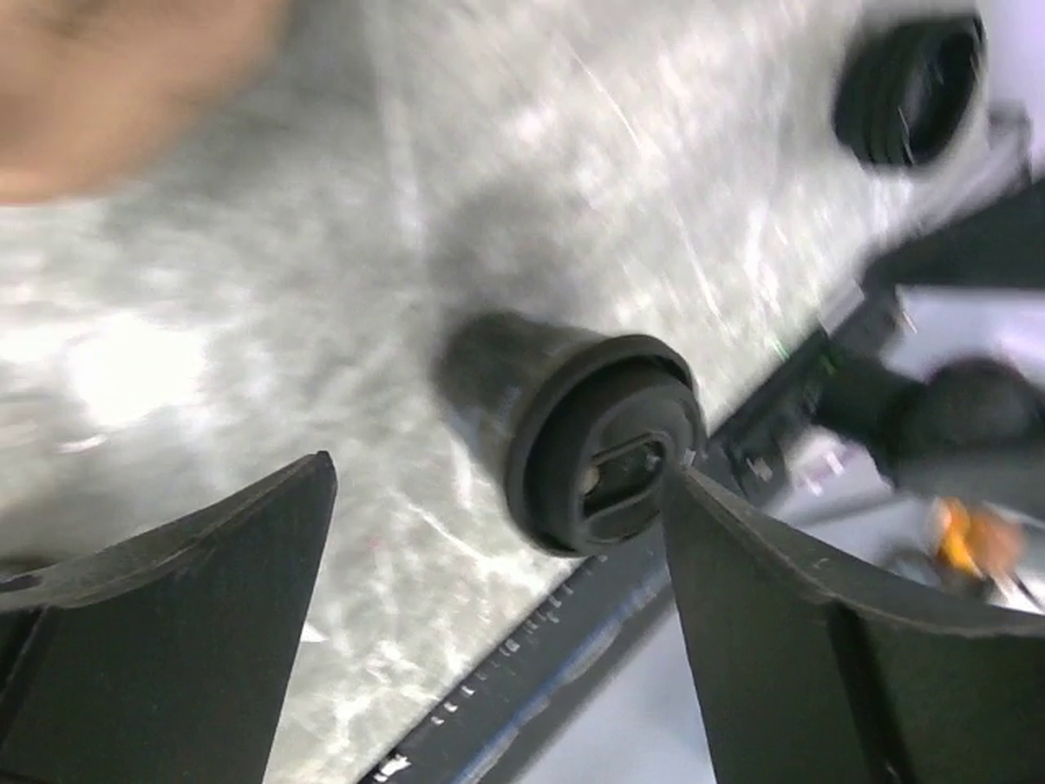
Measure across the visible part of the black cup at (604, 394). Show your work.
True size ~ 7.9 cm
Endpoints: (489, 471), (672, 350)
Size in the image = sqrt((672 - 489)**2 + (471 - 350)**2) = 219 px
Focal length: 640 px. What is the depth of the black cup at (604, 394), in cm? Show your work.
Depth = focal length * true size / size in the image = 640 * 7.9 / 219 = 23.1 cm
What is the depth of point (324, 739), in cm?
34.5
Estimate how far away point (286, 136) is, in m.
0.224
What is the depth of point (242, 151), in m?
0.218
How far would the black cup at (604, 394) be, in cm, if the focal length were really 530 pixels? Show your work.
Depth = focal length * true size / size in the image = 530 * 7.9 / 219 = 19.1 cm
